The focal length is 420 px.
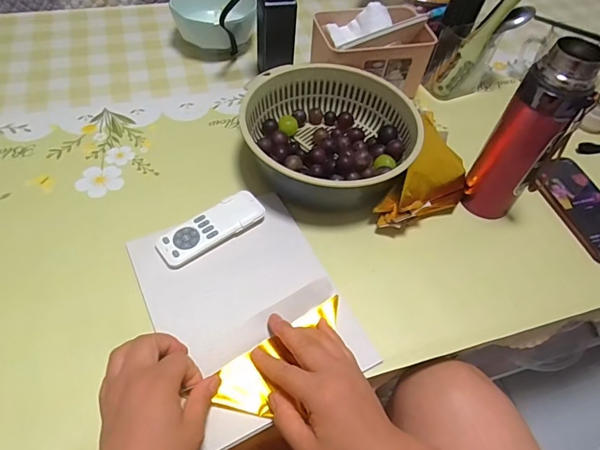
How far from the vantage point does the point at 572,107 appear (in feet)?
1.342

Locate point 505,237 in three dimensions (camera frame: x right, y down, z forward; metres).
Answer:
(0.267, 0.016, 0.542)

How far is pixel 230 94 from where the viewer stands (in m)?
0.659

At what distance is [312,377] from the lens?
0.352 metres

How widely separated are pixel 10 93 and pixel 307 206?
0.486 m

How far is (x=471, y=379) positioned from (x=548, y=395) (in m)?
0.660

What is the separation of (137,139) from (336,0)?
0.554 meters

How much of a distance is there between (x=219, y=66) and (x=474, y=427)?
62.6 cm

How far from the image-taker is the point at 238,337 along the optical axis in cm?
41.9

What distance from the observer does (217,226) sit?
1.579 ft

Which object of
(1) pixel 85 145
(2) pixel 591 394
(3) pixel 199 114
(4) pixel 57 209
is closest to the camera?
(4) pixel 57 209

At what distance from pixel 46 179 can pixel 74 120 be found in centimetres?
11.5

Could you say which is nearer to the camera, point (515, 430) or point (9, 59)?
point (515, 430)

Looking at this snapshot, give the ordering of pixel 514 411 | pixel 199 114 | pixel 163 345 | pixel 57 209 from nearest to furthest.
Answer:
pixel 163 345 < pixel 514 411 < pixel 57 209 < pixel 199 114

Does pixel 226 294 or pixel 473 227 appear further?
pixel 473 227

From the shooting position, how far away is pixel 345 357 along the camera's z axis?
382 millimetres

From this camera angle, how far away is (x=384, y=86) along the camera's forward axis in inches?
22.42

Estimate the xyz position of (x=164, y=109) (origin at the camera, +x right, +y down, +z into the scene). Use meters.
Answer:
(-0.205, -0.175, 0.630)

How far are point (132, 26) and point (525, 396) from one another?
1.101 m

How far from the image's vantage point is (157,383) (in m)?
0.327

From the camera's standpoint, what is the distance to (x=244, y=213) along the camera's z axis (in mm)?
495

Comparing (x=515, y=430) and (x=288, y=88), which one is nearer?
(x=515, y=430)

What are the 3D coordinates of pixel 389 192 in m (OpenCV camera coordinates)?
(0.111, -0.040, 0.515)
